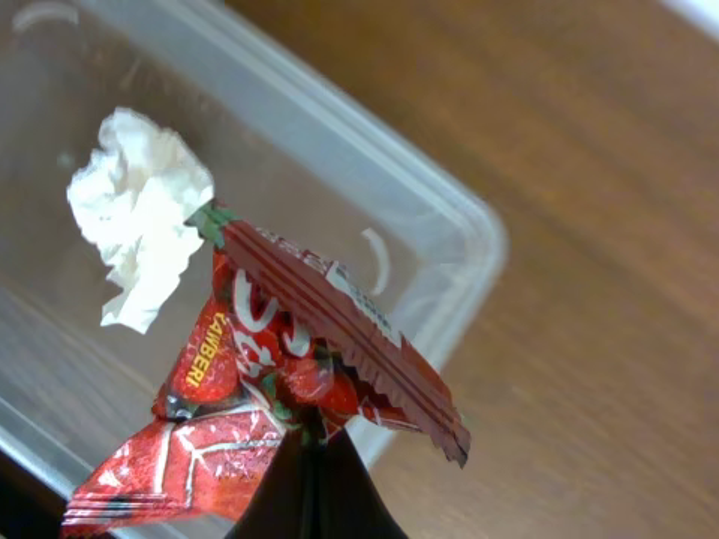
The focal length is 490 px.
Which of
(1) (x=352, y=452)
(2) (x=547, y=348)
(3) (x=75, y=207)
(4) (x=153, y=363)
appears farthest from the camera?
(2) (x=547, y=348)

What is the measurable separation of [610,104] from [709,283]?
0.124 m

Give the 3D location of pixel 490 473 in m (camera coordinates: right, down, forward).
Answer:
(0.076, 0.120, 0.290)

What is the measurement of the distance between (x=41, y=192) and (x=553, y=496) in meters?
0.353

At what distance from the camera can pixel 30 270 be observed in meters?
0.273

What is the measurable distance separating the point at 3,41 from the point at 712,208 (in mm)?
443

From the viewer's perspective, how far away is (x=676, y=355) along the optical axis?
11.96 inches

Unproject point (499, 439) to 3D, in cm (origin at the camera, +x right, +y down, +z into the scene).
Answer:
(8.1, 10.0, 29.1)

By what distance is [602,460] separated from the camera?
0.972ft

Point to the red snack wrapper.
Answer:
[292,360]

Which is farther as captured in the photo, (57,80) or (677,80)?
(677,80)

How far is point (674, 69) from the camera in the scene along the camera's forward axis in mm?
312

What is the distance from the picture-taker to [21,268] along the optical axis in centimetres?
27.3

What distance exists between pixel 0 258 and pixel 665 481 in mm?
417

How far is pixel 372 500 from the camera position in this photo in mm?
63

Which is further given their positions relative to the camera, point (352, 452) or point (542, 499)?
point (542, 499)

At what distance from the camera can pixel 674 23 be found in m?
0.313

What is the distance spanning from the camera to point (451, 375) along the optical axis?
291 millimetres

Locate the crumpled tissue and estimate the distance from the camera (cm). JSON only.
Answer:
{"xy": [143, 211], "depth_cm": 24.7}
